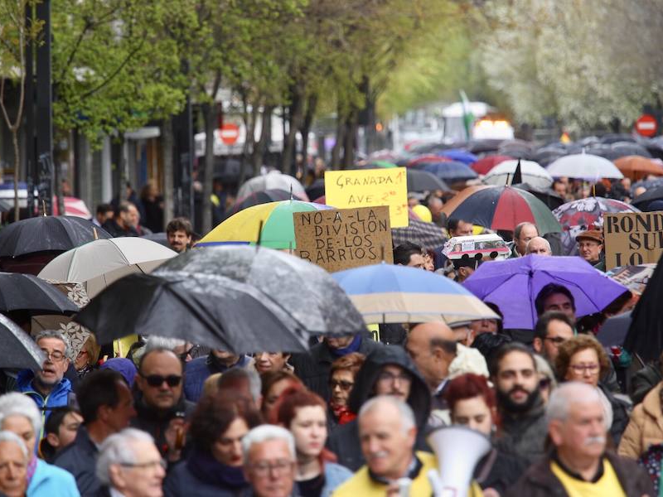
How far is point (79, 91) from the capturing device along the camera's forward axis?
46378 mm

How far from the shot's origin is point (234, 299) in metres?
15.7

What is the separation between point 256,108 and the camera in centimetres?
7669

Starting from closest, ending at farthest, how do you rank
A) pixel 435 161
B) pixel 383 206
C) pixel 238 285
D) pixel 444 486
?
pixel 444 486, pixel 238 285, pixel 383 206, pixel 435 161

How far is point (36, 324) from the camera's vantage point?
2502 cm

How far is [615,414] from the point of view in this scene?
1676 centimetres

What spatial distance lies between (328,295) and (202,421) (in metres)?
2.04

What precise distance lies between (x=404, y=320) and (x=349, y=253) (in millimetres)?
5349

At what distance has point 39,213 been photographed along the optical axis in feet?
117

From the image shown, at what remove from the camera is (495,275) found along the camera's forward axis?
855 inches

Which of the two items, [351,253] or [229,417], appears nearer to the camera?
[229,417]

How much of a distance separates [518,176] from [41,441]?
2379cm

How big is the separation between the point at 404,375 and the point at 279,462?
2.34 metres

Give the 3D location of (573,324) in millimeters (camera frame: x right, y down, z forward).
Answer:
(1354, 425, 18530)

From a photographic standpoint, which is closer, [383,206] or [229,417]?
[229,417]

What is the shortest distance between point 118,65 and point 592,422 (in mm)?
33646

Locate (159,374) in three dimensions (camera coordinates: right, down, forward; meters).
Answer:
(-0.84, 0.61, 16.08)

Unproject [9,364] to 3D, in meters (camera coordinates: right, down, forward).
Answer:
(-1.74, 0.63, 17.91)

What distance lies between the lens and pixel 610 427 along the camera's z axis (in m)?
16.4

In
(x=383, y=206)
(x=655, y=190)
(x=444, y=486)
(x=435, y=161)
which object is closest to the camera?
(x=444, y=486)

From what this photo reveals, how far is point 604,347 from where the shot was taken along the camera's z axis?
62.6 ft

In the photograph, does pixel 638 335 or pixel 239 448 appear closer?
pixel 239 448

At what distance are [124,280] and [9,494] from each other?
8.24 ft
